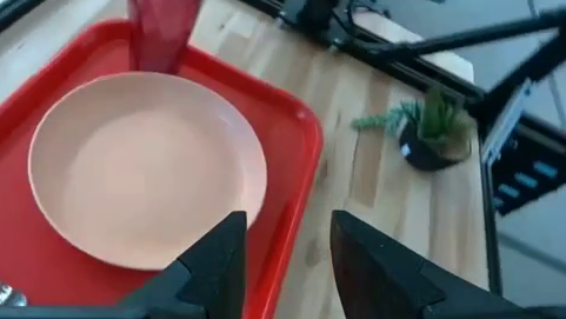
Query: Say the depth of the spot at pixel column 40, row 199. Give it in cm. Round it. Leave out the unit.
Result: 35
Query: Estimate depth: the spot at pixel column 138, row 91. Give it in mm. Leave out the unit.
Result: 459
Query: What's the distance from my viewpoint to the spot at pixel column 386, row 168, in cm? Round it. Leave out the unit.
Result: 58
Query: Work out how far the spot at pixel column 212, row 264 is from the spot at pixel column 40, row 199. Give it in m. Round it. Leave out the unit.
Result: 0.35
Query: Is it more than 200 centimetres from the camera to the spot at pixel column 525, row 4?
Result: yes
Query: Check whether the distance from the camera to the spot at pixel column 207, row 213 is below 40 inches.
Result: yes
